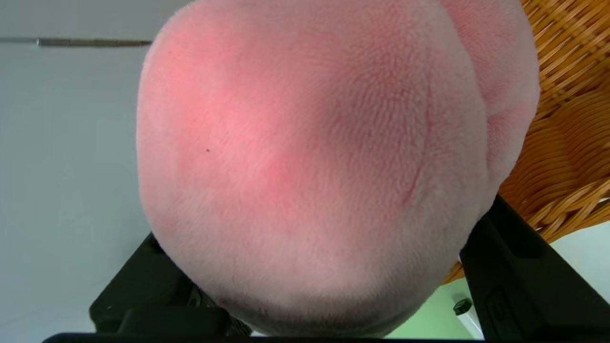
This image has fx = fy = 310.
- Could you estimate how far the point at x=555, y=64 is from the camera?
[A] 8.5cm [B] 69.5cm [C] 17.1cm [D] 34.5cm
- C
- Could you estimate how far the point at x=582, y=42 is from the camera?
[A] 29.3cm [B] 53.1cm [C] 16.2cm
- C
- Could you estimate how far the point at x=419, y=319 is from the camera?
[A] 28.7cm [B] 95.9cm [C] 15.7cm [D] 52.5cm
- A
